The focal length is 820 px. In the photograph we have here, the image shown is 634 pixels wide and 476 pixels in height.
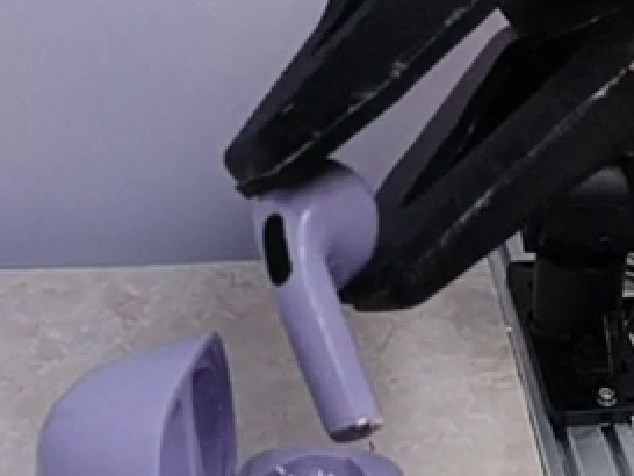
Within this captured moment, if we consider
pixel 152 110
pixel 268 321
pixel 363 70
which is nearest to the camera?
pixel 363 70

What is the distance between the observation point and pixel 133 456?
2.66 inches

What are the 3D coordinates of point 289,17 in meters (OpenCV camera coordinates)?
(-0.023, -0.188, 0.683)

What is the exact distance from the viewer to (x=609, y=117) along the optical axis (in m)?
0.088

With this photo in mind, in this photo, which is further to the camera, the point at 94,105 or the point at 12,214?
the point at 12,214

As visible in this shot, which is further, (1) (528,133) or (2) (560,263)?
(2) (560,263)

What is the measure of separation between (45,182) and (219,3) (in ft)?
0.797

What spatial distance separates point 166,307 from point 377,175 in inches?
8.84

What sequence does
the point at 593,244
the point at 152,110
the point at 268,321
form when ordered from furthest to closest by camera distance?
the point at 152,110, the point at 268,321, the point at 593,244

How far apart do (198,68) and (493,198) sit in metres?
0.647

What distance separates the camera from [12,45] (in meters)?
0.703

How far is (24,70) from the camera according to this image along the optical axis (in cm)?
71.4

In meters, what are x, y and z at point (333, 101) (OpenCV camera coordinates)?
(0.002, -0.014, 0.085)

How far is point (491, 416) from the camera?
0.480 meters

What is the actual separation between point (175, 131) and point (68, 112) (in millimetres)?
103

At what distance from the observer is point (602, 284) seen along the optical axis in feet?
1.661

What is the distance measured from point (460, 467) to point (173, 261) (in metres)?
0.422

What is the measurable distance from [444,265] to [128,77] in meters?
0.665

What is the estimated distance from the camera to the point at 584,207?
0.464 metres

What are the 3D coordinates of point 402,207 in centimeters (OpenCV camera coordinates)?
(1.0, -0.3, 9.4)

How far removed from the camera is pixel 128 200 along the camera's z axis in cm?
76.0

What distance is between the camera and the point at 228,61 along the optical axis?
0.702 m

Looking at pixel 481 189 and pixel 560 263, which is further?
pixel 560 263
